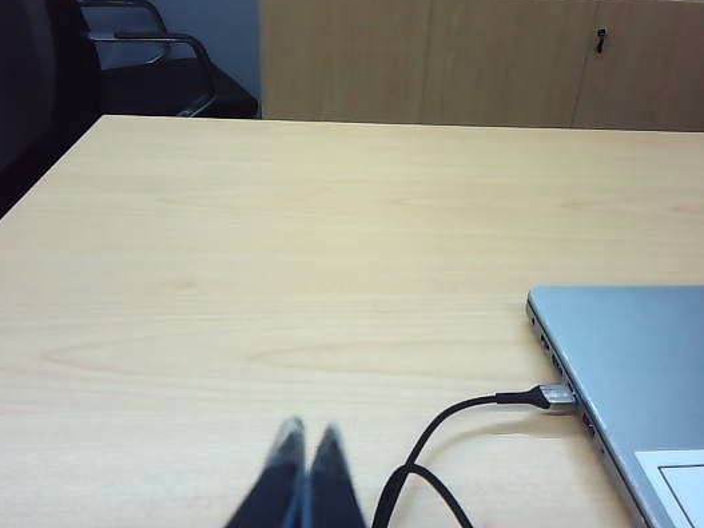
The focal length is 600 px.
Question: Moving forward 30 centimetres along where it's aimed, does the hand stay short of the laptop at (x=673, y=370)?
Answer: no

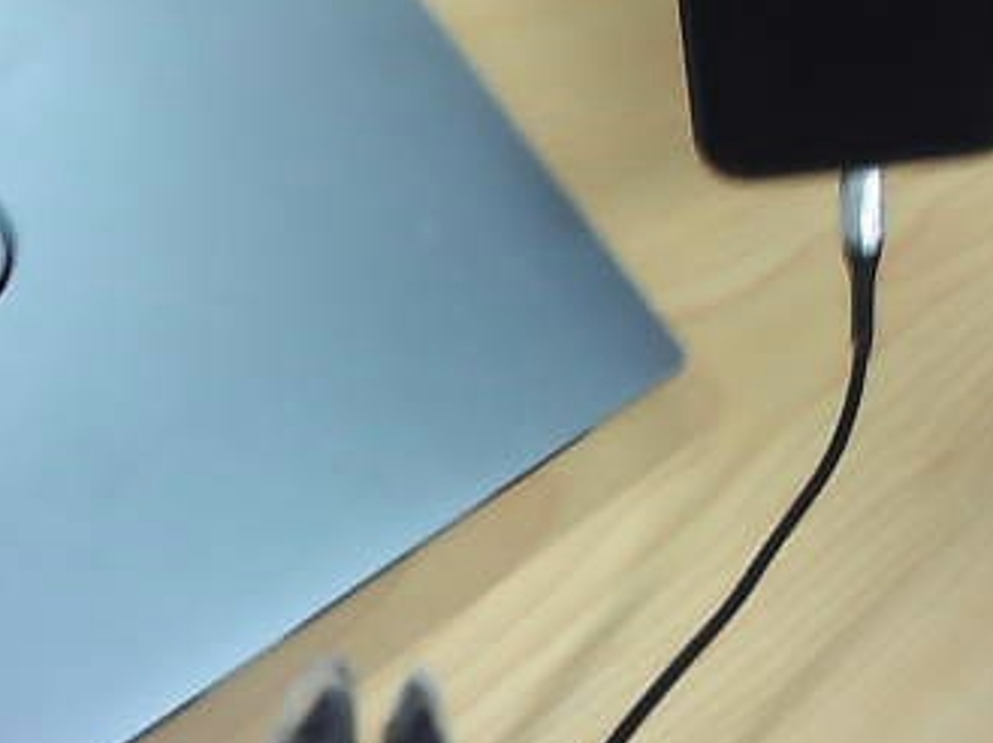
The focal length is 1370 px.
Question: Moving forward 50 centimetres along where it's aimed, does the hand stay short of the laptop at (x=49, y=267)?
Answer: no

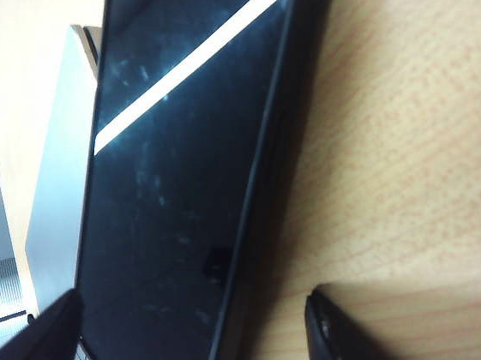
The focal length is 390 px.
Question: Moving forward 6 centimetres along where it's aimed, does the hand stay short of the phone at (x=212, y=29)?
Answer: no

